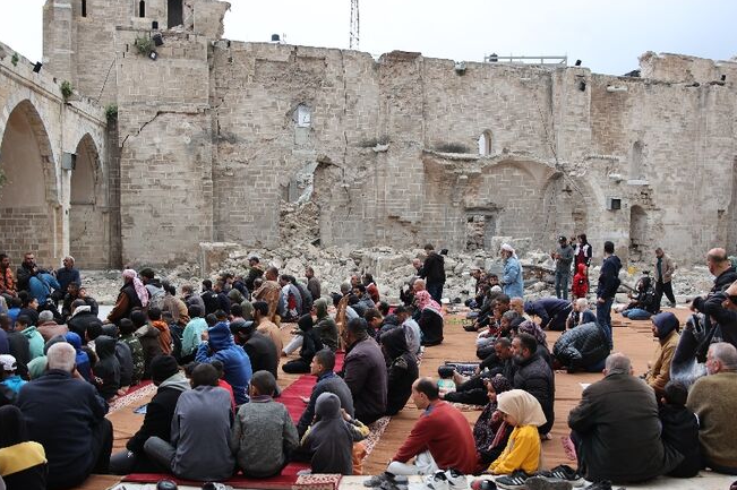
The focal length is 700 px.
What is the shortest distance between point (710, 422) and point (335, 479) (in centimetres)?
279

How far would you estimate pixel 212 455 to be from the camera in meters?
4.88

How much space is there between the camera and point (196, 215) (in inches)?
845

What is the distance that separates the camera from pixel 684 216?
29011 millimetres

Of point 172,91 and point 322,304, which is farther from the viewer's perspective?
point 172,91

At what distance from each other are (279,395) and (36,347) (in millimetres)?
2577

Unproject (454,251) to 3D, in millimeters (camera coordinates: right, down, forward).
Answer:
(3046, 248, 24992)

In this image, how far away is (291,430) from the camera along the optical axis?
516 cm

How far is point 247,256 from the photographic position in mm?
19935

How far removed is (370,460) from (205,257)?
14.5 meters

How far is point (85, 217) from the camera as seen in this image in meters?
21.7

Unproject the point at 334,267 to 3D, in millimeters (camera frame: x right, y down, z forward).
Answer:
(-1029, 688, 21214)

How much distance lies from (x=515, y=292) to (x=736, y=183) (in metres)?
21.5

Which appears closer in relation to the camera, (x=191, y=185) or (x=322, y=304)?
(x=322, y=304)

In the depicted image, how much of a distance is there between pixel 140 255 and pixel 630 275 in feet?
52.5

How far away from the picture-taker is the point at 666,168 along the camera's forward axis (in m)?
28.7

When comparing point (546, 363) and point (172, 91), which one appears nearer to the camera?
point (546, 363)

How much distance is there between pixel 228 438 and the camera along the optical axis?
16.4 feet

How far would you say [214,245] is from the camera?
1970 cm

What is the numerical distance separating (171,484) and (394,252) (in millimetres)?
17841

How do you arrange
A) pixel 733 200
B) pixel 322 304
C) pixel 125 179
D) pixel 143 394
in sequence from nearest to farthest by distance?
pixel 143 394 → pixel 322 304 → pixel 125 179 → pixel 733 200

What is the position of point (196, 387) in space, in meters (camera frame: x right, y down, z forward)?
(-1.27, 1.05, 5.12)

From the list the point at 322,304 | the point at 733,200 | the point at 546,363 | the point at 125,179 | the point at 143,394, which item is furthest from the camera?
the point at 733,200
